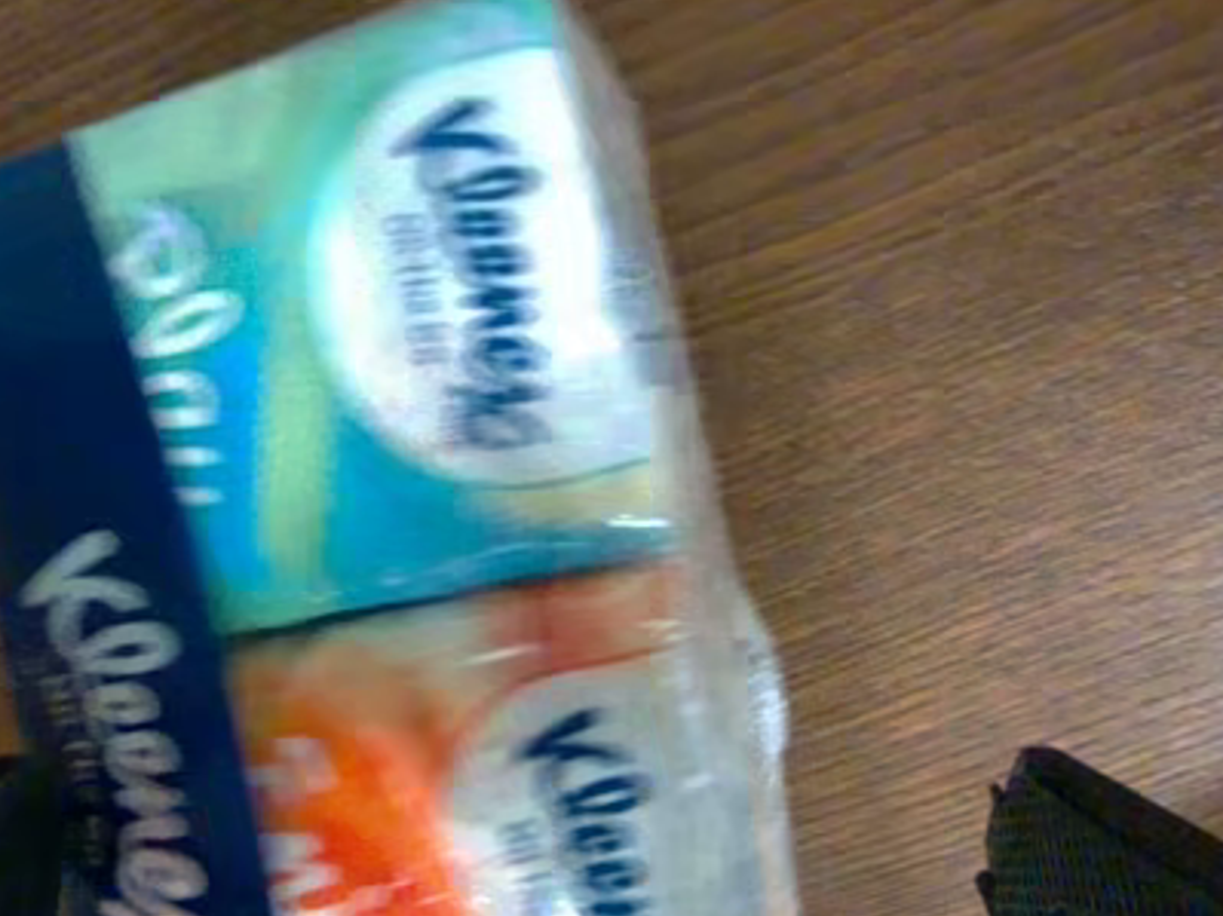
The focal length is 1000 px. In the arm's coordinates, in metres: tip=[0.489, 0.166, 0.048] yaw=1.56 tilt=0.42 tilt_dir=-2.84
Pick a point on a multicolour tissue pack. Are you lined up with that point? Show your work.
Multicolour tissue pack: pixel (384, 638)
Going straight down, the gripper lands at: (544, 810)
Error right in the picture ≈ -0.013 m
Error up in the picture ≈ 0.018 m
Picture right, in the arm's axes = (cos(yaw), sin(yaw)) = (cos(1.56), sin(1.56)) = (0.011, 1.000)
Picture up, in the arm's axes = (-sin(yaw), cos(yaw)) = (-1.000, 0.011)
Move = error right · picture right + error up · picture up = -0.013 · (0.011, 1.000) + 0.018 · (-1.000, 0.011) = (-0.018, -0.013) m
Goal = tip + move = (0.489, 0.166) + (-0.018, -0.013) = (0.471, 0.153) m
Length of the move = √((-0.018)² + (-0.013)²) = 0.022 m
Lined up (within 0.02 m)? 0.022 ≥ 0.02, so no
